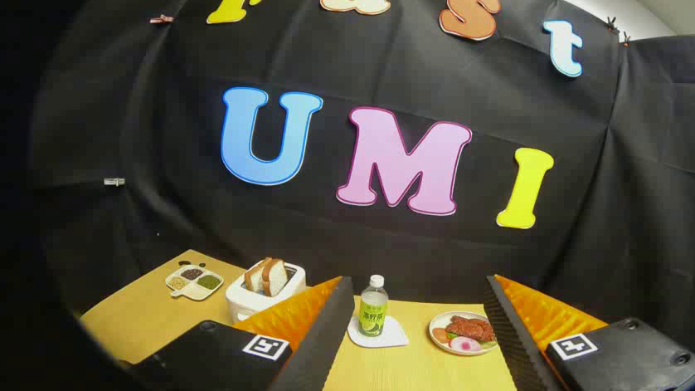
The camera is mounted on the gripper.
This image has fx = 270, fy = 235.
Operator: Which is nearer to the camera, would you say: the point at 554,249 or the round plate located at 463,334?
Robot: The round plate located at 463,334
Operator: Estimate the distance that separates the point at 211,67 and the round plate located at 463,334. A rough figure will do.
Robot: Around 1.24 m
Operator: What's the distance from my viewpoint to the white toaster located at 265,290? A rough figure will do.
Robot: Around 0.55 m
Operator: depth from camera for the point at 573,271
A rough figure will do.
Robot: Around 0.75 m
Operator: I'd like the distance from the camera to the point at 272,124. A rough figure will do.
Robot: Around 0.80 m
Operator: In terms of distance from the camera, does the point at 413,47 exceed the point at 247,246? Yes or no?
Robot: No
